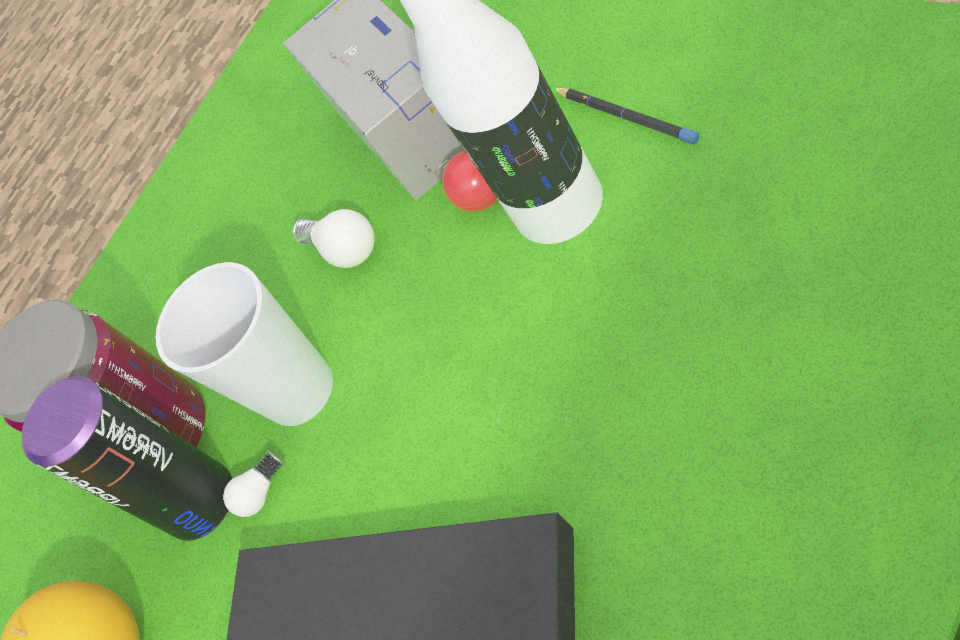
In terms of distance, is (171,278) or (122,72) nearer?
(171,278)

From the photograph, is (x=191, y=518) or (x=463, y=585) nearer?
(x=463, y=585)

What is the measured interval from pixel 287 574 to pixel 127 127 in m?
1.639

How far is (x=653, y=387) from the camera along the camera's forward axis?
0.618m

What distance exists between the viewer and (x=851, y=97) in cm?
65.8

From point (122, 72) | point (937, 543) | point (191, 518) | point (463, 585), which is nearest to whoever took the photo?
point (937, 543)

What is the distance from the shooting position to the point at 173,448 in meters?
0.647

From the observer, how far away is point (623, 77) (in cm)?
73.7

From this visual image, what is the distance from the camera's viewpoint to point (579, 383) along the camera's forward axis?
63.8 centimetres

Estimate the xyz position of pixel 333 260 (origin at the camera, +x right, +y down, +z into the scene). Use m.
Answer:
(-0.096, -0.039, 0.729)

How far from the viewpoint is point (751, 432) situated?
1.911 feet

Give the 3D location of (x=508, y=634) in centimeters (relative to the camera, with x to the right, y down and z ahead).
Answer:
(1.4, 15.6, 55.3)

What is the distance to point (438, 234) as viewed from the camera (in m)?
0.735

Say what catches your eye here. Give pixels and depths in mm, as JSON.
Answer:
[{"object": "cup", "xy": [260, 360], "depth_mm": 636}, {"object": "pencil", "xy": [631, 115], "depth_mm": 709}]

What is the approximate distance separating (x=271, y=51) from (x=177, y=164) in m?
0.120

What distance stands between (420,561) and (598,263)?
209mm

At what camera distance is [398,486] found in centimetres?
65.3

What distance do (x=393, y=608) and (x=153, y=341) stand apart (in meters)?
0.312
